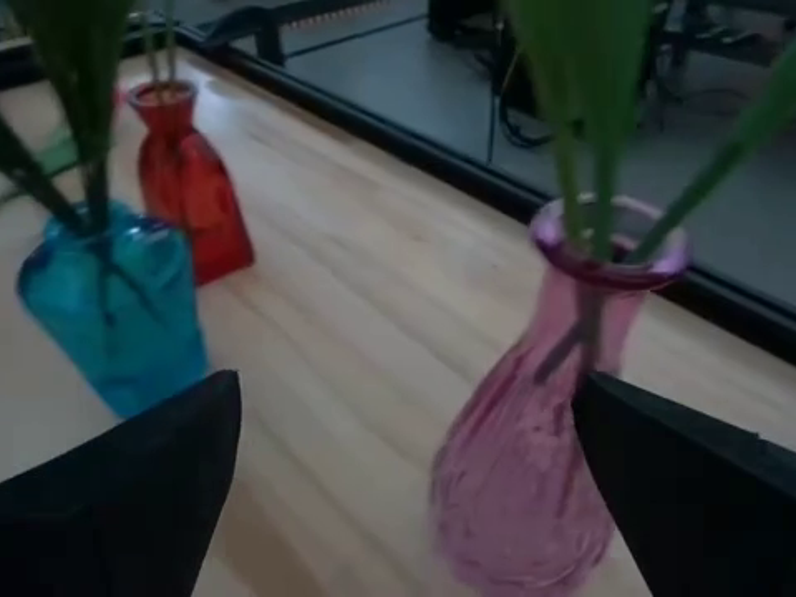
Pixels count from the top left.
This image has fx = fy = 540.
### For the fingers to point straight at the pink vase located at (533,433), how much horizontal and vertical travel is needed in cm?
right: 3.7; down: 3.3

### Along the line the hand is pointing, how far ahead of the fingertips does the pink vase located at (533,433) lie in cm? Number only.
3.3

